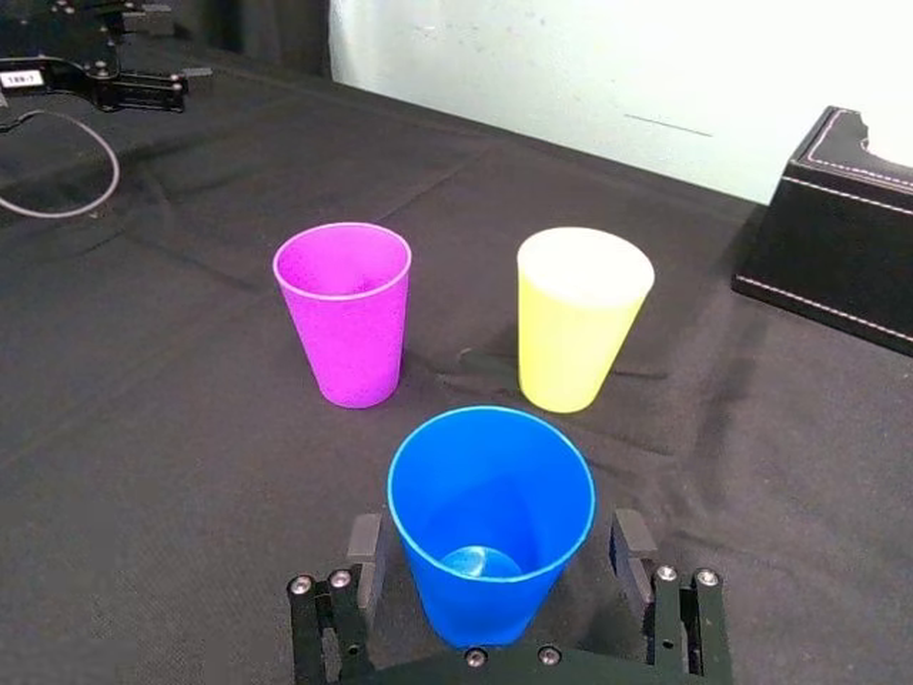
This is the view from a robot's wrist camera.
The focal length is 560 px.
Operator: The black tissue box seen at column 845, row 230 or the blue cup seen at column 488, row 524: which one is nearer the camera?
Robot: The blue cup
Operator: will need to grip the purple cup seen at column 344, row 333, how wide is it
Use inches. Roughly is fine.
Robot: 2 inches
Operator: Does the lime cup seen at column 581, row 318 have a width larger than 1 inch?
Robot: Yes
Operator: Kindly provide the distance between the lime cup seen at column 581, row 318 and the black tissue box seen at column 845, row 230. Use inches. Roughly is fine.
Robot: 8 inches
